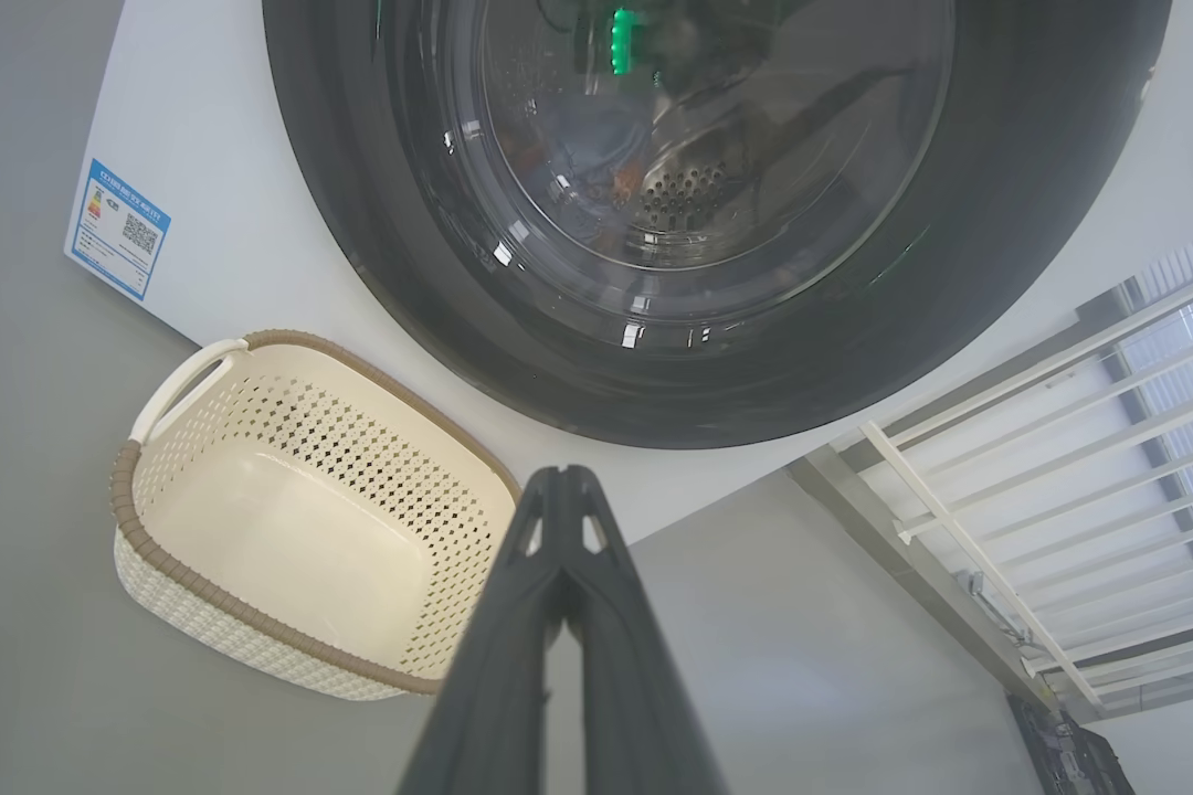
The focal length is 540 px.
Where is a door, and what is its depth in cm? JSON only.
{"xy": [1032, 220], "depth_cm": 30.1}
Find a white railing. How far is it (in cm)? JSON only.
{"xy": [1117, 442], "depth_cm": 138.8}
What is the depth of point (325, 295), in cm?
44.3
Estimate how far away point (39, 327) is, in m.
0.434
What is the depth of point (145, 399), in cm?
46.4
